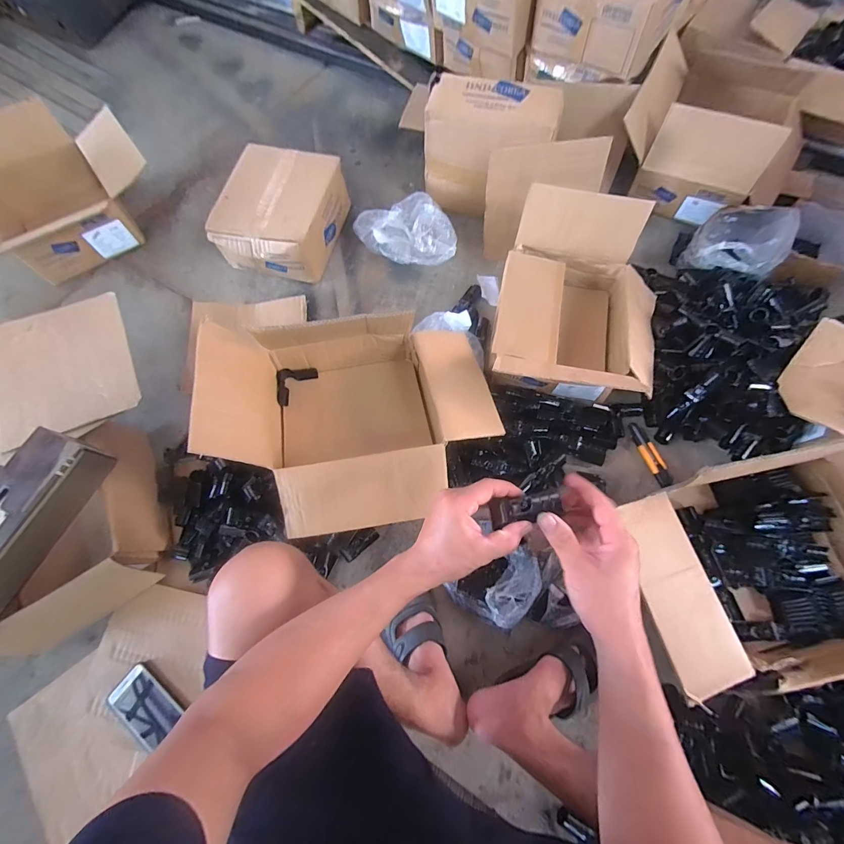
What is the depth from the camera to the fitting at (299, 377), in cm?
79.5
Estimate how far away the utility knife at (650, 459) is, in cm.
81.3
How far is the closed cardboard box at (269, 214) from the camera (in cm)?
102.7
